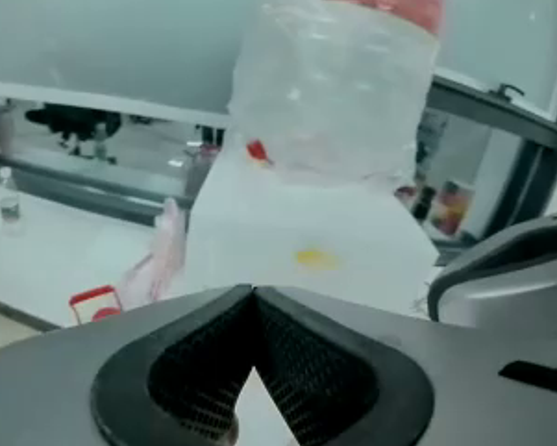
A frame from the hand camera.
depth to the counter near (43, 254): 68.9 centimetres
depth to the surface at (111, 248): 81.7 centimetres
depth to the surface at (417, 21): 22.8 centimetres
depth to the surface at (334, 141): 29.7 centimetres
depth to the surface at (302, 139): 29.5 centimetres
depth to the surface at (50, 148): 93.5 centimetres
